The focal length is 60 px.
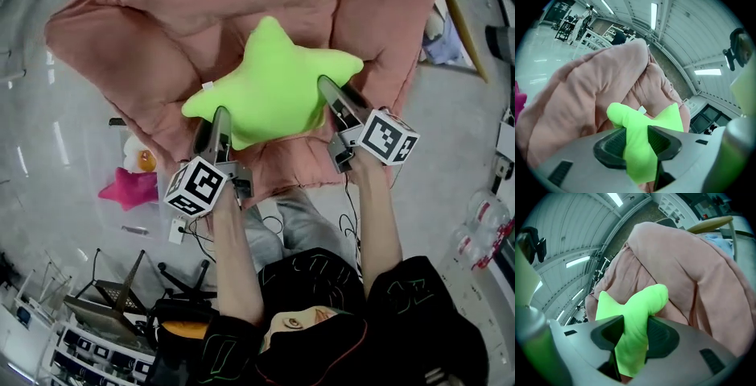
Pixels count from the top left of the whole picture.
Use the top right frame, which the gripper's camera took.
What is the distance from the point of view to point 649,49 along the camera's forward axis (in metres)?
2.612

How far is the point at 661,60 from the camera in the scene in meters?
2.692

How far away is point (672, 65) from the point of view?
8.681ft

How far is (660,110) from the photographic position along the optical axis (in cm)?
30.7

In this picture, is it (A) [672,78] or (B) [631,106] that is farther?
(A) [672,78]

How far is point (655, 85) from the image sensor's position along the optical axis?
0.874ft

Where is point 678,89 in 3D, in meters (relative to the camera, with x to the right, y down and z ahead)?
(2.486, -0.518, 2.950)

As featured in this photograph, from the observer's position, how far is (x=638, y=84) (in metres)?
0.262

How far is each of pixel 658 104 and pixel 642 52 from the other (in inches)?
10.25

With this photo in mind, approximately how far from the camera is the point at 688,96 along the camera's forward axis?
2904mm

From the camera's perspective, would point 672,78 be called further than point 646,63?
Yes

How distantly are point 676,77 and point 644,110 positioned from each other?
3.590 m

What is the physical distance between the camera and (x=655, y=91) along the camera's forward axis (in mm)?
274

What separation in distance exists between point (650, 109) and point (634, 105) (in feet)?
0.317

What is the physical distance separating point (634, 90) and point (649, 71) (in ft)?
0.384

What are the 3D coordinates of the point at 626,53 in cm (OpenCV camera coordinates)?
(-3.2, -13.5, 14.8)

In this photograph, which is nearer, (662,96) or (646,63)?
(646,63)
